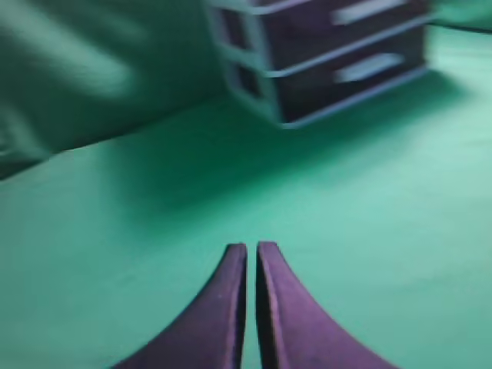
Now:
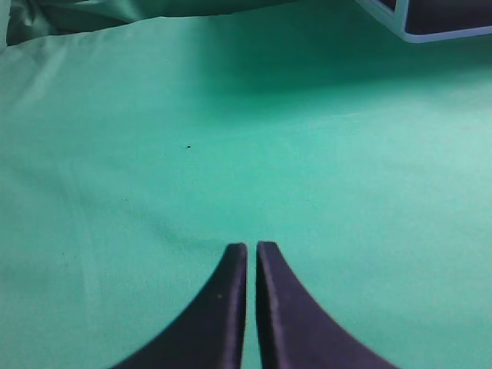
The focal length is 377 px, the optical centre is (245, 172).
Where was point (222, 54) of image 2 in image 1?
[135, 176]
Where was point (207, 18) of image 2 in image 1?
[114, 140]
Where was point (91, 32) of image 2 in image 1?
[3, 181]
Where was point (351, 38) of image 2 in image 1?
[240, 135]
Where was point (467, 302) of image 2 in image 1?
hidden
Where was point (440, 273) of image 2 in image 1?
hidden
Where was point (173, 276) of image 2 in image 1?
out of view
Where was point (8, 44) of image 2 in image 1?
out of view
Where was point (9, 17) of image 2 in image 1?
out of view
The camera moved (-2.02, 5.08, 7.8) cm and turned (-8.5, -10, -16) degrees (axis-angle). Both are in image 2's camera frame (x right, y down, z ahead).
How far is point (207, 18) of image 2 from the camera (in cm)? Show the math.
Same point in image 1: (114, 140)
Lens distortion: small
Without the rotation = (114, 140) rotated by (8.5, 10, 16) degrees = (202, 60)
Disparity in y = 60 − 18 = 42 px
Pixels from centre = 60 − 172 = -112 px
Depth = (focal length × move down − pixels from centre × move ahead) / disparity = (377 × 5.08 − (-112) × 7.8) / 42 = (1915.16 − (-873.6)) / 42 = 2788.76 / 42 = 66.4 cm
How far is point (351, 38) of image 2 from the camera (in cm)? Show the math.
Same point in image 1: (240, 135)
Lens distortion: small
Without the rotation = (240, 135) rotated by (8.5, 10, 16) degrees = (325, 86)
Disparity in y = 86 − 38 = 48 px
Pixels from centre = 86 − 172 = -86 px
Depth = (focal length × move down − pixels from centre × move ahead) / disparity = (377 × 5.08 − (-86) × 7.8) / 48 = (1915.16 − (-670.8)) / 48 = 2585.96 / 48 = 53.9 cm
